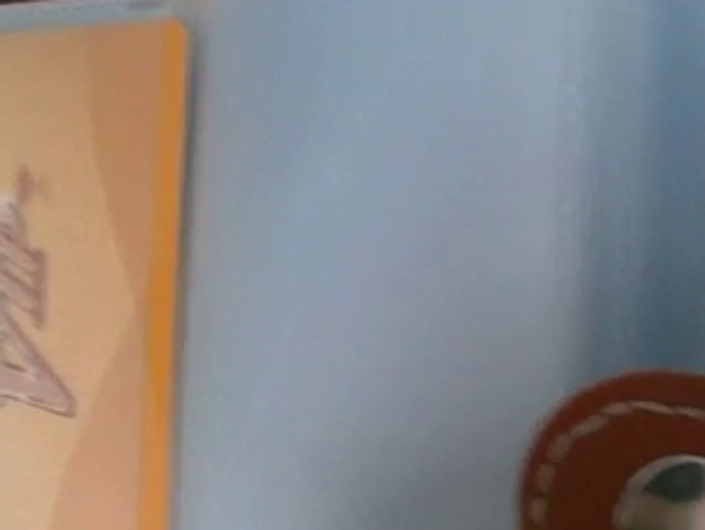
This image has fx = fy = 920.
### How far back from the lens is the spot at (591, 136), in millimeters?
81 mm.

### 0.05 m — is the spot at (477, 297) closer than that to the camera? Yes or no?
No.

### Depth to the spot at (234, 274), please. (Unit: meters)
0.105 m.

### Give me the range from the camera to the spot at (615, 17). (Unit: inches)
3.3 in.

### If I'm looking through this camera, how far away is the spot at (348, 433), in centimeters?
9.3 cm.

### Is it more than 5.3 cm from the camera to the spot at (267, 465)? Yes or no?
Yes.

